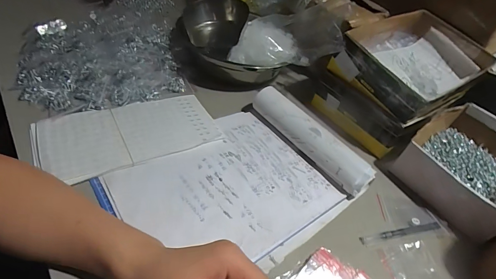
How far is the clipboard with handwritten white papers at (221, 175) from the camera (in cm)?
39.1
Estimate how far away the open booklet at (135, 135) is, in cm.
42.6
